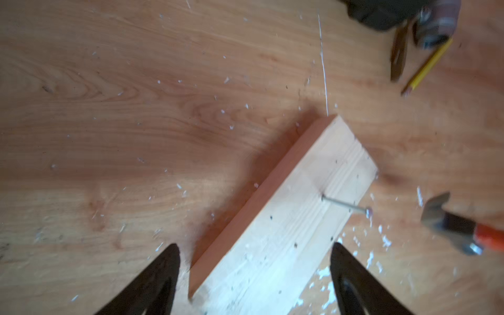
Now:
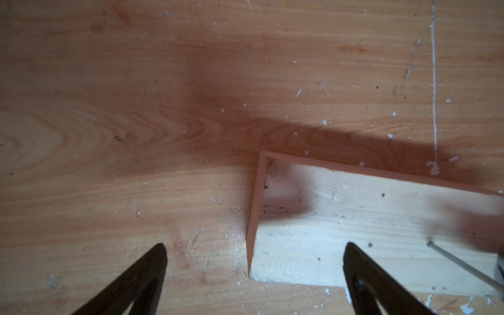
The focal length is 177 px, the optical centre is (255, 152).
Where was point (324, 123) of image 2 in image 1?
[247, 106]
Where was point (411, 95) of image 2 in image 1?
[310, 97]
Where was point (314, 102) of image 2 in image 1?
[238, 89]
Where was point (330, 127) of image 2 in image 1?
[251, 111]
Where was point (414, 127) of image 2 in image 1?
[314, 120]
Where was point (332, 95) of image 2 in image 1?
[253, 87]
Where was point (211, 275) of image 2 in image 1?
[128, 239]
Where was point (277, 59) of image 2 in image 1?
[210, 52]
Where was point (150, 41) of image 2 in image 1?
[98, 15]
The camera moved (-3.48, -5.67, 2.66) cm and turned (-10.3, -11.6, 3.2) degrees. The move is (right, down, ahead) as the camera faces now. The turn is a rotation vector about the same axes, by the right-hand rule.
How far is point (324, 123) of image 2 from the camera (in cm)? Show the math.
Same point in image 1: (247, 106)
Lens distortion: small
With the camera's turn undone = (247, 106) rotated by (10.3, 11.6, -3.2) degrees = (280, 69)
Shift in y = 69 − 123 = -54 px
Pixels from centre = 69 − 152 = -83 px
Depth = (focal length × move down − pixels from centre × move ahead) ÷ shift = (177 × (-5.67) − (-83) × 2.66) ÷ (-54) = (-1003.59 − (-220.78)) ÷ (-54) = -782.81 ÷ (-54) = 14.5 cm
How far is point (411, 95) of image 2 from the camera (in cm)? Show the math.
Same point in image 1: (310, 97)
Lens distortion: small
With the camera's turn undone = (310, 97) rotated by (10.3, 11.6, -3.2) degrees = (355, 47)
Shift in x = 355 − 411 = -56 px
Pixels from centre = 355 − 255 = 100 px
Depth = (focal length × move right − pixels from centre × move ahead) ÷ shift = (177 × (-3.48) − 100 × 2.66) ÷ (-56) = (-615.96 − 266) ÷ (-56) = -881.96 ÷ (-56) = 15.7 cm
